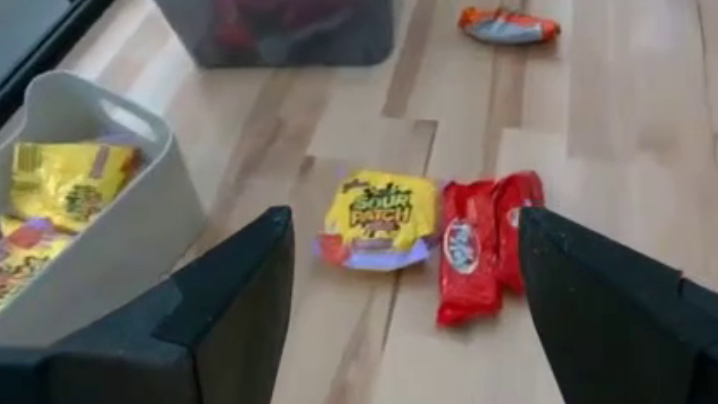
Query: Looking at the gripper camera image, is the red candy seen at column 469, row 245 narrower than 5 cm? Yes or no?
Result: yes
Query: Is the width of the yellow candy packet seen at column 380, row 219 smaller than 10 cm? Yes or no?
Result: yes
